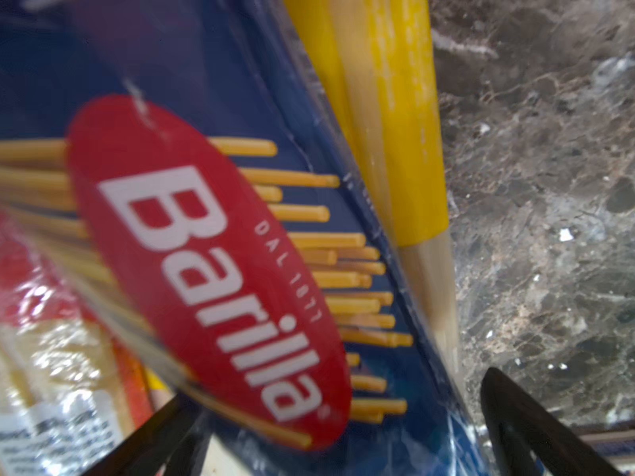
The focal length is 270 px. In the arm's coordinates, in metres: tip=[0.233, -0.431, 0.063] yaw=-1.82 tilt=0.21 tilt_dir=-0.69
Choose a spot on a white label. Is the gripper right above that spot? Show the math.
White label: at (55, 438)
Spot straight below the gripper: (348, 381)
Gap right in the picture: about -0.105 m
Gap up in the picture: about -0.018 m
Picture right, in the arm's axes = (cos(yaw), sin(yaw)) = (cos(-1.82), sin(-1.82)) = (-0.247, -0.969)
Picture up, in the arm's axes = (-sin(yaw), cos(yaw)) = (0.969, -0.247)
Move = gap right * picture right + gap up * picture up = -0.105 * (-0.247, -0.969) + (-0.018) * (0.969, -0.247) = (0.008, 0.106) m
Target = tip + move = (0.233, -0.431) + (0.008, 0.106) = (0.241, -0.325) m
Length of the move = sqrt(0.008^2 + 0.106^2) = 0.106 m
Lined up (within 0.02 m)? 0.106 >= 0.02, so no
